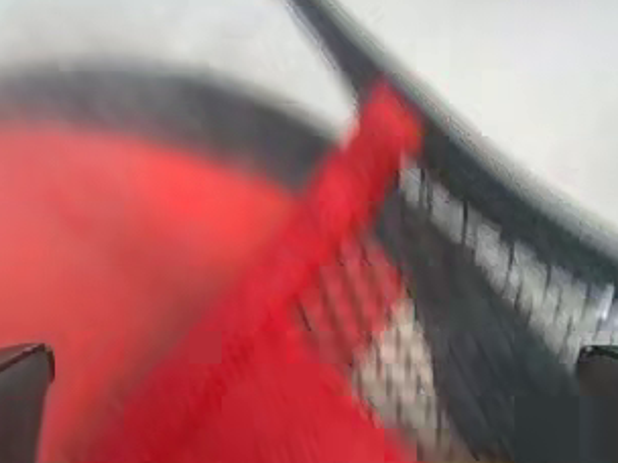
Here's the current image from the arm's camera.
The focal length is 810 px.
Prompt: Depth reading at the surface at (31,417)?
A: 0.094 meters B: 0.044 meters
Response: A

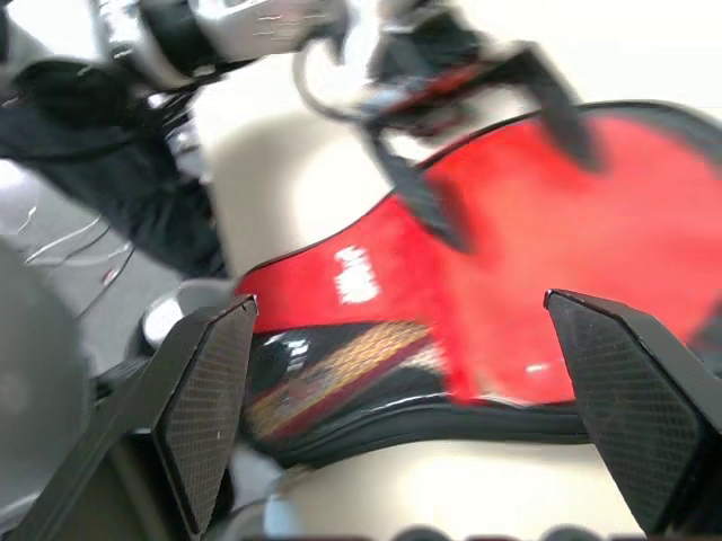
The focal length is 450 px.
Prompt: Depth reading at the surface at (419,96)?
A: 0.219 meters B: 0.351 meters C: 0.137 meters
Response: A

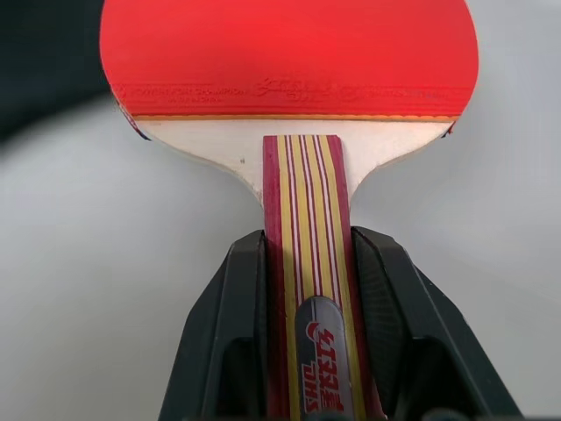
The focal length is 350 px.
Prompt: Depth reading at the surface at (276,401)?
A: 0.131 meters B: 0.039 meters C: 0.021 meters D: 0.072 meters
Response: D

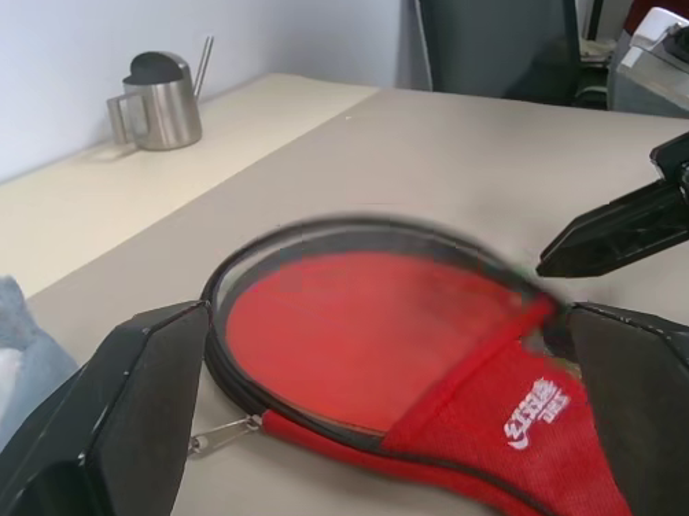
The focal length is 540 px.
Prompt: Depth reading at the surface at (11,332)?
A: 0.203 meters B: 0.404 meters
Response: A

